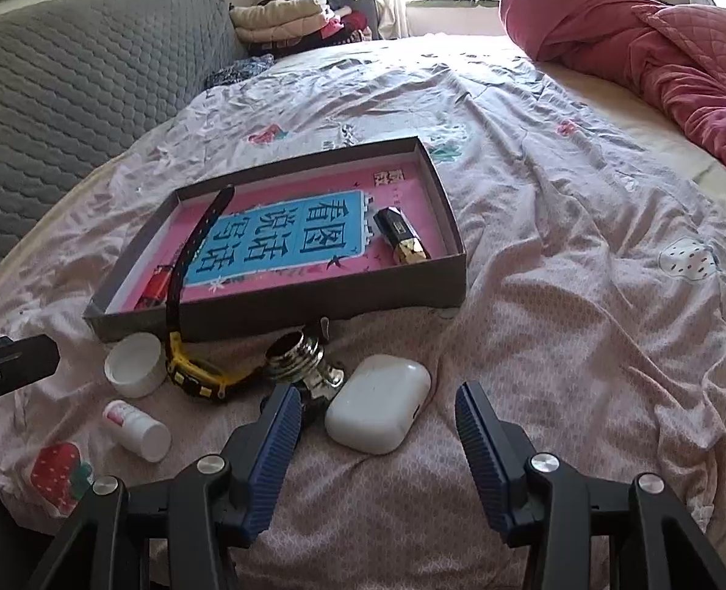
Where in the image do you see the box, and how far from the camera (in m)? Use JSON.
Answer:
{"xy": [324, 306], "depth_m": 0.236}

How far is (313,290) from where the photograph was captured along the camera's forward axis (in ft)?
0.746

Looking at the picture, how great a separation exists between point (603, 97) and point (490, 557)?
0.838 m

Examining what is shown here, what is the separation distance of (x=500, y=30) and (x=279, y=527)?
3183mm

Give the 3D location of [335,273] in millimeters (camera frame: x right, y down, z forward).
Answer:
(-21, -16, 276)

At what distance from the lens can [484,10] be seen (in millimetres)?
2142

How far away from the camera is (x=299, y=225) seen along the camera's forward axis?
1.108 feet

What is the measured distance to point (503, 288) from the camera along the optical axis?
22.7cm

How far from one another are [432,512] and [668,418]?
0.136 metres

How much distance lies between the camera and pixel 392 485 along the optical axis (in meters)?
0.161

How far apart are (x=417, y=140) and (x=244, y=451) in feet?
1.231

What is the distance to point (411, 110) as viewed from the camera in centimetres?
57.5

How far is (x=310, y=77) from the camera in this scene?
87.1 centimetres

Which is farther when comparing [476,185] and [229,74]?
[229,74]

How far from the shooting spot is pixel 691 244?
22.0 cm

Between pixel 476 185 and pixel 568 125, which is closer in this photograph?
pixel 476 185

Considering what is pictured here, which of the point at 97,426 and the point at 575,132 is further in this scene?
the point at 575,132

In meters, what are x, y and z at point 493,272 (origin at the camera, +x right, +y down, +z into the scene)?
(0.084, -0.015, 0.232)
